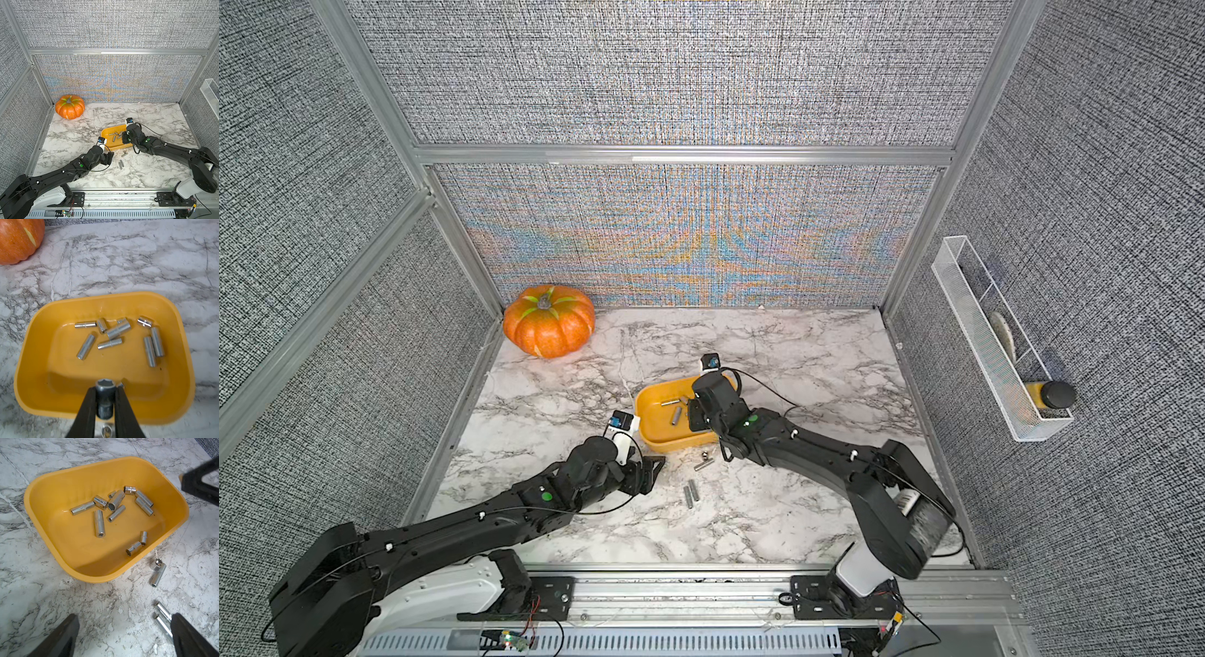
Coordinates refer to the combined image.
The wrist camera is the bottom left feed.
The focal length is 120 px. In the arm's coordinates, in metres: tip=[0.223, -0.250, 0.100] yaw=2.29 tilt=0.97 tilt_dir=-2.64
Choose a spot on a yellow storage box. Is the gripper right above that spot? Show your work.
Yellow storage box: at (76, 548)
Going straight down, the gripper lands at: (104, 617)
Error right in the image ≈ -0.050 m
Error up in the image ≈ 0.092 m
Image right, in the arm's axes = (cos(yaw), sin(yaw)) = (cos(2.29), sin(2.29)) = (-0.659, 0.752)
Image up, in the arm's axes = (-sin(yaw), cos(yaw)) = (-0.752, -0.659)
Move = error right · image right + error up · image up = -0.050 · (-0.659, 0.752) + 0.092 · (-0.752, -0.659) = (-0.036, -0.098) m
Goal = tip + move = (0.223, -0.250) + (-0.036, -0.098) = (0.187, -0.348) m
Distance to move = √((-0.036)² + (-0.098)²) = 0.104 m
Lined up (within 0.02 m)? 0.104 ≥ 0.02, so no
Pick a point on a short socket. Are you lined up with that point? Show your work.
Short socket: at (158, 562)
Going straight down, the gripper lands at: (104, 617)
Error right in the image ≈ 0.088 m
Error up in the image ≈ 0.080 m
Image right, in the arm's axes = (cos(yaw), sin(yaw)) = (cos(2.29), sin(2.29)) = (-0.659, 0.752)
Image up, in the arm's axes = (-sin(yaw), cos(yaw)) = (-0.752, -0.659)
Move = error right · image right + error up · image up = 0.088 · (-0.659, 0.752) + 0.080 · (-0.752, -0.659) = (-0.118, 0.013) m
Goal = tip + move = (0.223, -0.250) + (-0.118, 0.013) = (0.105, -0.237) m
Distance to move = √((-0.118)² + 0.013²) = 0.119 m
Lined up (within 0.02 m)? 0.119 ≥ 0.02, so no
